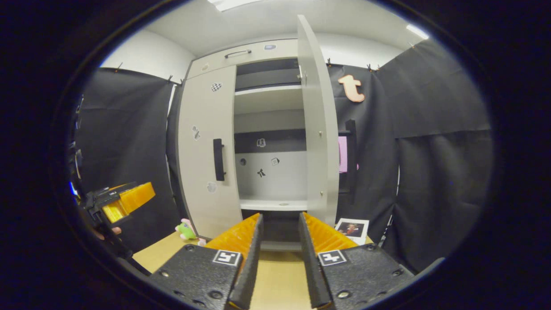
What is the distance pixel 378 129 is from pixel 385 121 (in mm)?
113

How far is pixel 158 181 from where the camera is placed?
85.0cm

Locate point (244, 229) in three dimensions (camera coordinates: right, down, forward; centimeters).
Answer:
(-2.7, 7.3, 10.7)

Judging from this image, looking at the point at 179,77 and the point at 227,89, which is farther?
the point at 179,77

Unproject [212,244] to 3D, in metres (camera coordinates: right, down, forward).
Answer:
(-0.046, 0.072, 0.077)

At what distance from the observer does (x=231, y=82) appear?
1.427 ft

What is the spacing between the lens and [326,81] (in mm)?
162

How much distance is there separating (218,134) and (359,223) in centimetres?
80.4

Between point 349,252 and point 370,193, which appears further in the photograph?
point 370,193

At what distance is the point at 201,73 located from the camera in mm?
451

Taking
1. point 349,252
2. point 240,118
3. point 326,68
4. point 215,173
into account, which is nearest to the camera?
point 349,252

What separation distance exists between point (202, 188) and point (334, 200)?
0.454m

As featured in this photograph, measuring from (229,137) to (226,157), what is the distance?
7.3 cm

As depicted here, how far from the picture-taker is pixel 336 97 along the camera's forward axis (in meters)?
0.886

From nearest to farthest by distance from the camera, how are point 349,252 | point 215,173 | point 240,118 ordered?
1. point 349,252
2. point 215,173
3. point 240,118

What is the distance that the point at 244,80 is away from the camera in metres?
0.577

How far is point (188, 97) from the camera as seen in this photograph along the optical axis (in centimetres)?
45.3

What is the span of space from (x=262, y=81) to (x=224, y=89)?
8.99 inches

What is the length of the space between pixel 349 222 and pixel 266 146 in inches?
25.78

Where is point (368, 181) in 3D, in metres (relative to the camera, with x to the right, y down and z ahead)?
(0.673, 0.214, 0.858)

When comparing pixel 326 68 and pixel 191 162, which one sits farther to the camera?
pixel 191 162

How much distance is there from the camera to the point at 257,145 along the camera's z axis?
0.750m

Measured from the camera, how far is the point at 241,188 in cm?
77.3
